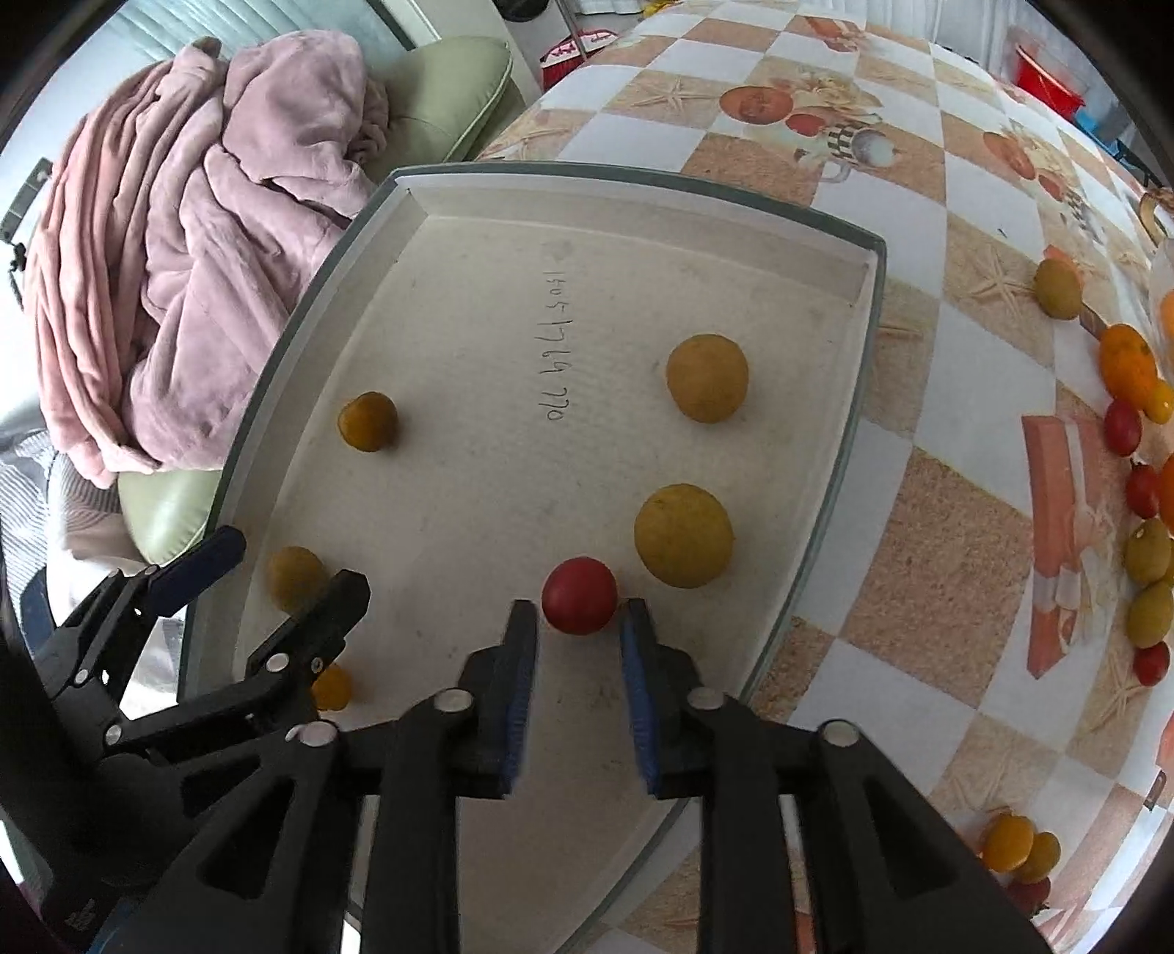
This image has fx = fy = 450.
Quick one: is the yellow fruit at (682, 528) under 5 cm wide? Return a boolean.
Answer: True
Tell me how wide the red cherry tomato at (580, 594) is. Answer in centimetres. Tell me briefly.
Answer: I'd estimate 2.0 cm.
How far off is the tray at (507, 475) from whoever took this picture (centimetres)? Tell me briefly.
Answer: 14.6 cm from the camera.
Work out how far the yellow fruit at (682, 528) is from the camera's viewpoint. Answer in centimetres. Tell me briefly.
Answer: 10.8 cm, roughly.
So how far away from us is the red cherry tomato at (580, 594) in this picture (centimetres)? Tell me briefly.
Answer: Close to 11.4 cm.
